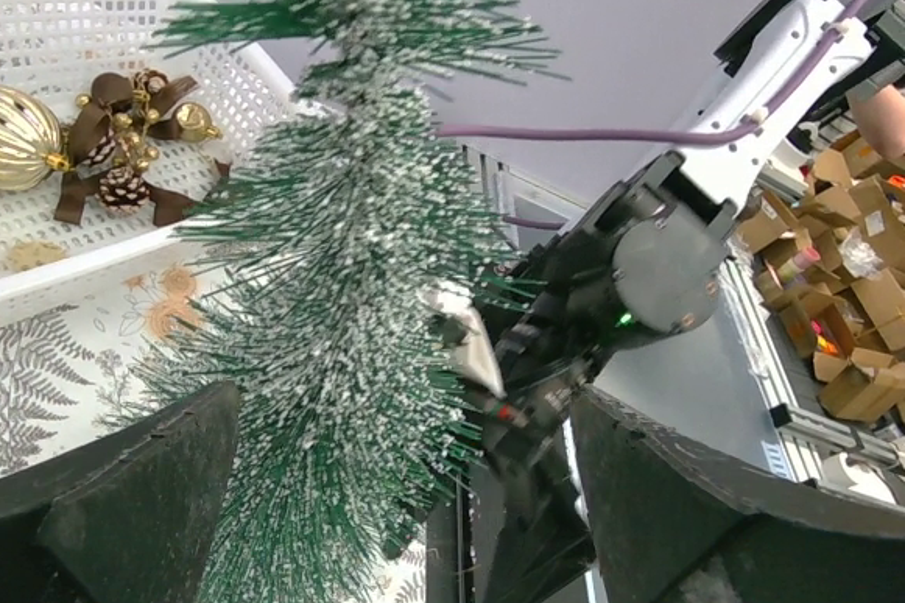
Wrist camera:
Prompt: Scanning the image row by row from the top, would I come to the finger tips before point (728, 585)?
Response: Yes.

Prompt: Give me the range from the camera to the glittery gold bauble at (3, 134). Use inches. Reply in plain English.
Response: Its depth is about 17.2 inches.

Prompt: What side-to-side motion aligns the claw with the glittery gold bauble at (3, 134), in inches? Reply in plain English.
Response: 11.6 inches left to line up with the glittery gold bauble at (3, 134).

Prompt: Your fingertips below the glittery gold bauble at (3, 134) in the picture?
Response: Yes.

